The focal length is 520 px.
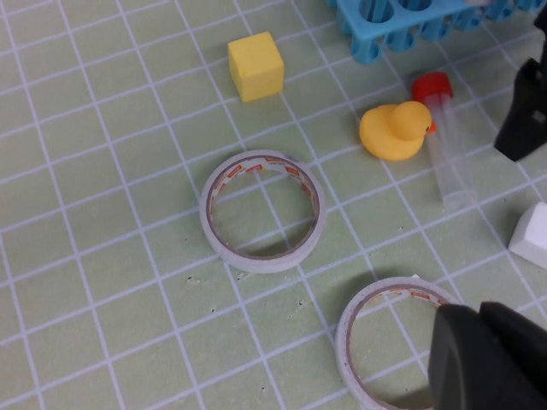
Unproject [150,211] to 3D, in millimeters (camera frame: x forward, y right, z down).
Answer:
(406, -98, 0)

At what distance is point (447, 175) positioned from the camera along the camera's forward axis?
1.383ft

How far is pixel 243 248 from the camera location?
39.4cm

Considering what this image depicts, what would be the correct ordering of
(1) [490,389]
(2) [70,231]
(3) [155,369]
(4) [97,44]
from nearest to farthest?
(1) [490,389] → (3) [155,369] → (2) [70,231] → (4) [97,44]

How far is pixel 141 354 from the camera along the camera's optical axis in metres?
0.36

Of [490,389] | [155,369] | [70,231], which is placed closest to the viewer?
[490,389]

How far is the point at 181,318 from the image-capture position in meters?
0.37

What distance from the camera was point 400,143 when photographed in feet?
1.33

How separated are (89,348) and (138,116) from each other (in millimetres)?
193

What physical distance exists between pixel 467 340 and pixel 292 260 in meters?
0.28

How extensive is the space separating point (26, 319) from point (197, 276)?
123mm

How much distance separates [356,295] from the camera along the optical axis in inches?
14.44

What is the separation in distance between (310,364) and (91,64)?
0.32 metres

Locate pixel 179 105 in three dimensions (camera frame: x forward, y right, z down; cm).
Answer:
(44.7, -8.3, -9.1)

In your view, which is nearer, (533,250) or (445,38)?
(533,250)

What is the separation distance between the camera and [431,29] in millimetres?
460

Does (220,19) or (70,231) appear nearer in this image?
(70,231)

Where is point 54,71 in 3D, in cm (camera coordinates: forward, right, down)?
(46.1, -19.5, -12.3)

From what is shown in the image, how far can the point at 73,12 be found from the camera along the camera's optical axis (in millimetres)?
488

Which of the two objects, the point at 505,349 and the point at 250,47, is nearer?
the point at 505,349

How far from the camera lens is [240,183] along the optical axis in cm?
41.6

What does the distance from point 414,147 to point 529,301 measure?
14.1 centimetres

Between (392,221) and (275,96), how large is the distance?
0.486 feet
